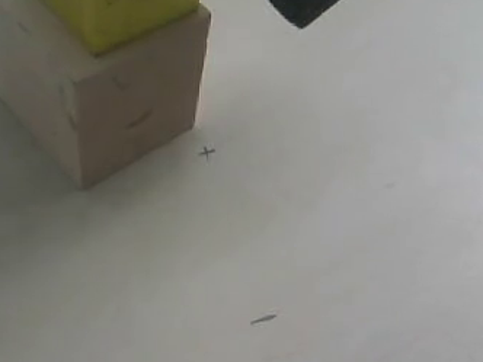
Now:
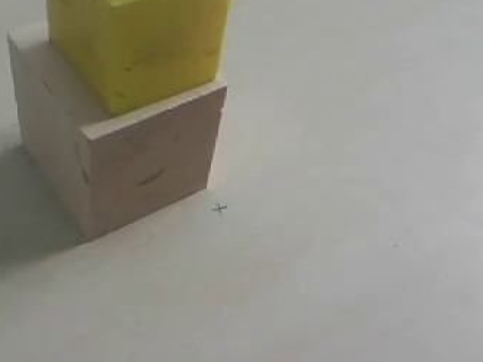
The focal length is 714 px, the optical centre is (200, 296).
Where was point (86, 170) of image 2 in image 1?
[69, 114]
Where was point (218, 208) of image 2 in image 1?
[206, 152]
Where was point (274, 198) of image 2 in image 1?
[264, 140]
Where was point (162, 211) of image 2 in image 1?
[150, 156]
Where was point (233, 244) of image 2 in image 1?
[224, 189]
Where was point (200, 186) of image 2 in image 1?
[187, 126]
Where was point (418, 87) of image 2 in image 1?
[411, 21]
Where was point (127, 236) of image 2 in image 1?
[114, 182]
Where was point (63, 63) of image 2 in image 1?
[40, 0]
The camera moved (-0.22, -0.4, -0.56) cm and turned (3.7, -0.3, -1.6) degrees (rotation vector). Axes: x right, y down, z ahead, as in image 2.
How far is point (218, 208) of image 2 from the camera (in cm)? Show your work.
Same point in image 1: (206, 152)
Lens distortion: small
Corrected for the turn = (206, 152) rotated by (-3.7, 0.3, 1.6) degrees = (213, 200)
Disparity in y = 200 - 208 = -8 px, too small to triangulate
Depth by eye ≈ 41.0 cm
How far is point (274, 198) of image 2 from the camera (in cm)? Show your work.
Same point in image 1: (264, 140)
Lens distortion: small
Corrected for the turn = (264, 140) rotated by (-3.7, 0.3, 1.6) degrees = (271, 190)
Disparity in y = 190 - 198 = -8 px, too small to triangulate
Depth by eye ≈ 41.8 cm
